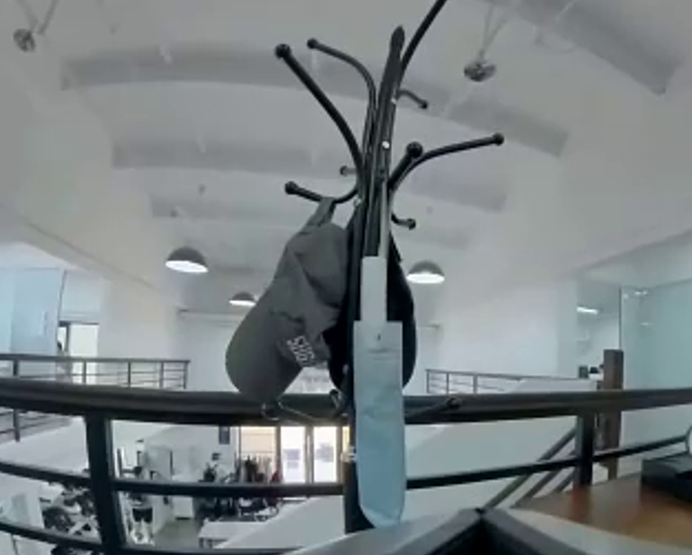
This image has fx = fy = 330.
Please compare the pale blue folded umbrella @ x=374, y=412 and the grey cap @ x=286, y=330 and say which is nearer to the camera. the pale blue folded umbrella
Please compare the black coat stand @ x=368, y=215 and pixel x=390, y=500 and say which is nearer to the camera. pixel x=390, y=500
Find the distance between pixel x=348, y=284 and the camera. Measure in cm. Pixel x=348, y=284 sits about 47.9cm away.
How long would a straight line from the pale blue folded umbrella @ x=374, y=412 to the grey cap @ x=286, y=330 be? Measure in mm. About 164mm apart.
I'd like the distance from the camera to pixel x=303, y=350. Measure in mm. Roughly 476mm.
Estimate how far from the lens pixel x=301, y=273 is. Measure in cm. Roughly 47.6cm from the viewpoint.
